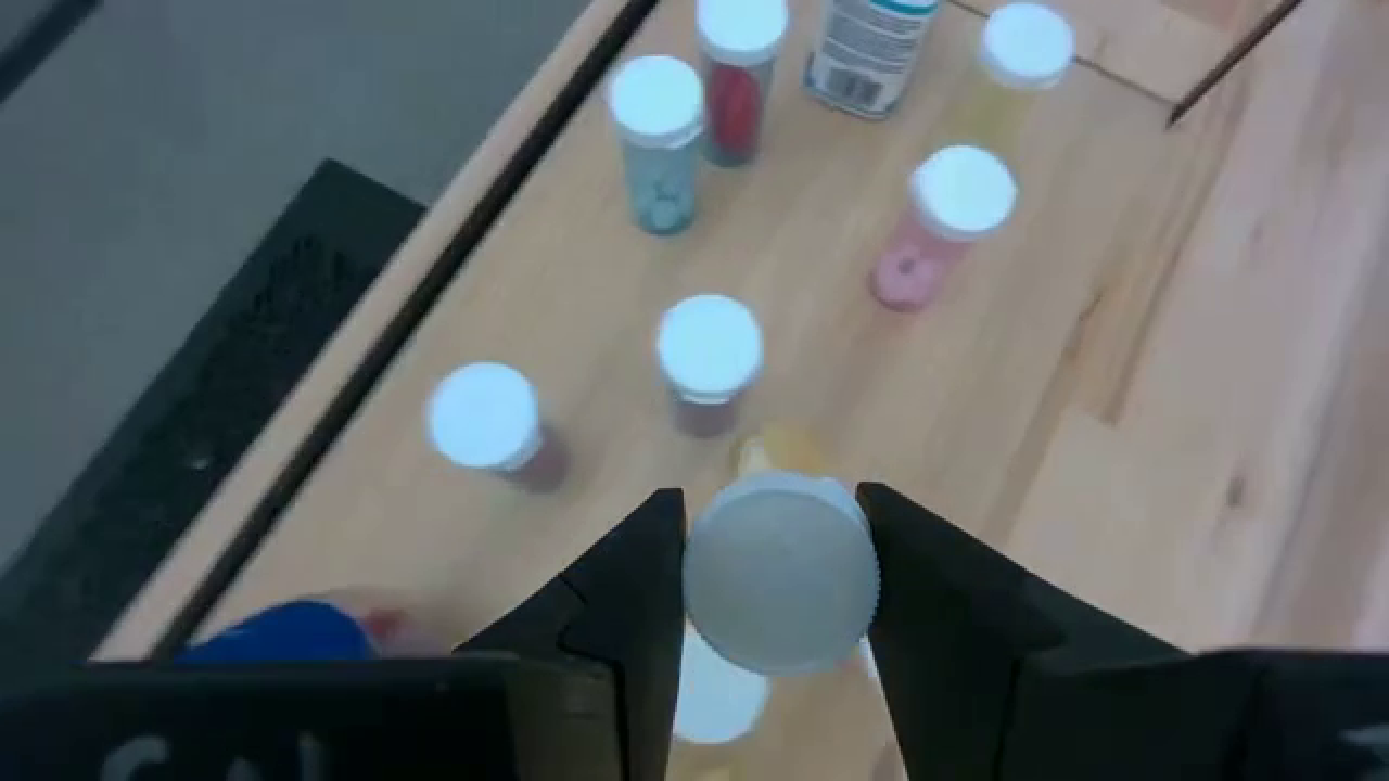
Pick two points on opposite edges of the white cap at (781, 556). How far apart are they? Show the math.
Physical span ≈ 2.6 cm
Endpoints: (781, 471), (781, 675)
Span in the image = 675 - 471 = 204 px
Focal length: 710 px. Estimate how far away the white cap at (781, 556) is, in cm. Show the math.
Distance from the camera = focal length × physical span / span in the image = 710 × 2.6 / 204 = 9.0 cm
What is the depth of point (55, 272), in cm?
114.7
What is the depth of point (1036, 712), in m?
0.06
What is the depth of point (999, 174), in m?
0.19
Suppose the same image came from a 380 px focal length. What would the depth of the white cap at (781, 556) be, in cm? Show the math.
Distance from the camera = focal length × physical span / span in the image = 380 × 2.6 / 204 = 4.8 cm
